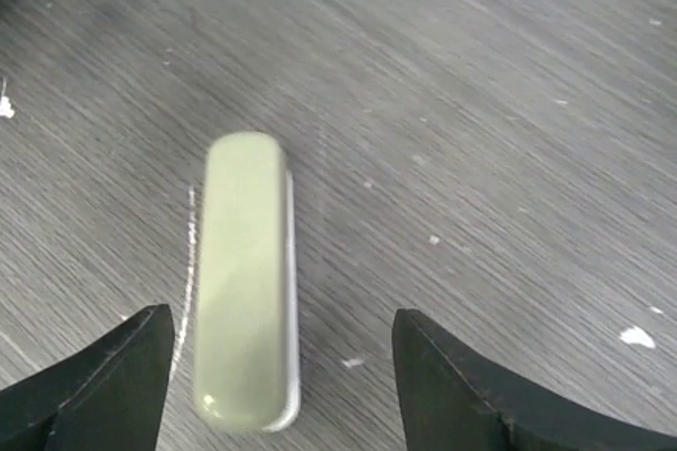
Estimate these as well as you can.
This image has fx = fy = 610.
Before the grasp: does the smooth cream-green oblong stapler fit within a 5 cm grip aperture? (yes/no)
yes

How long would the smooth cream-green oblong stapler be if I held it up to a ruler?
about 10.3 cm

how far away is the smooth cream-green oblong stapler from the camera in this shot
about 18.4 cm

